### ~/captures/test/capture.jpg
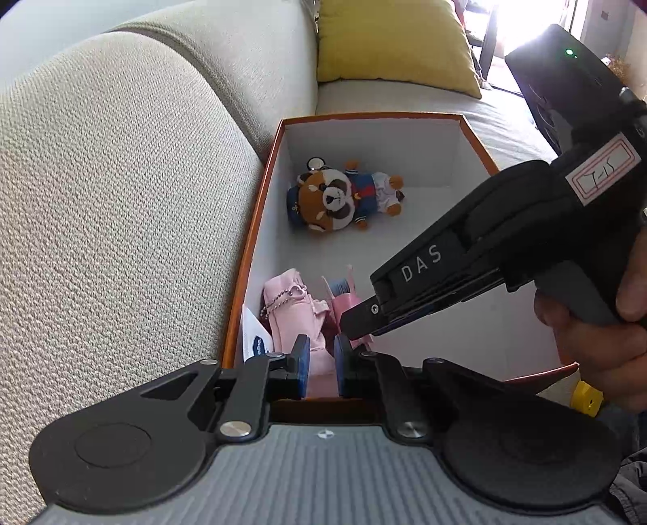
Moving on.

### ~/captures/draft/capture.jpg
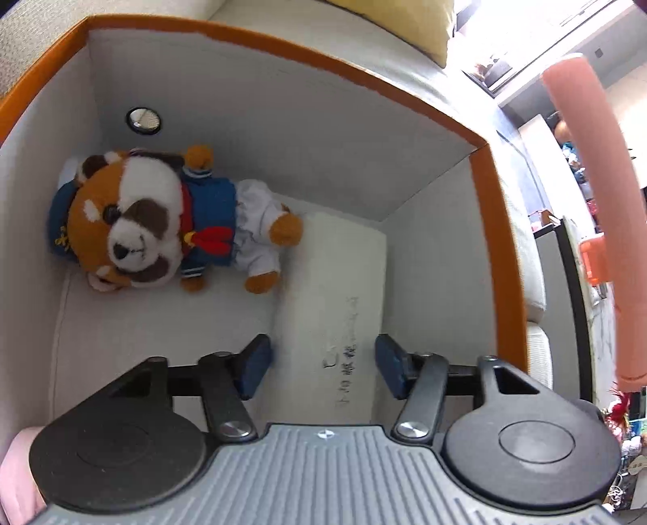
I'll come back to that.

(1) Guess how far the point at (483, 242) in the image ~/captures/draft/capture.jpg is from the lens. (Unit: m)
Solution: Estimated at 0.130m.
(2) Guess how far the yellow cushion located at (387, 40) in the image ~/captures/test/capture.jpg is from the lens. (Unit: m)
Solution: Approximately 0.586m.
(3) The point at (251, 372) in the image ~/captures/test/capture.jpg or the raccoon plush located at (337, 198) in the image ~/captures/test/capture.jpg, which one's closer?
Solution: Closer: the point at (251, 372) in the image ~/captures/test/capture.jpg
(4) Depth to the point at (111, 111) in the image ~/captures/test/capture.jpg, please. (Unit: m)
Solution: I'd say 0.121m.
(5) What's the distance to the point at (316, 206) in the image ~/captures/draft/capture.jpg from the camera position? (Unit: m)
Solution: About 0.197m from the camera.
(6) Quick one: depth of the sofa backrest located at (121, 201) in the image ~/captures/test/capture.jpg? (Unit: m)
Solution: The depth is 0.126m.
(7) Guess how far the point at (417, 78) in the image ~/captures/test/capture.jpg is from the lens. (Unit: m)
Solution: About 0.610m from the camera.
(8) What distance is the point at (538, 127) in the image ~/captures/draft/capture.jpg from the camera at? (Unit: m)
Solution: It's about 1.882m away.
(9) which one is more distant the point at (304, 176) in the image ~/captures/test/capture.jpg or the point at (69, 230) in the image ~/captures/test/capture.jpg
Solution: the point at (304, 176) in the image ~/captures/test/capture.jpg
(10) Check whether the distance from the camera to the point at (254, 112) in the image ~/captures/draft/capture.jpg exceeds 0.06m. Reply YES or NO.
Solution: YES.
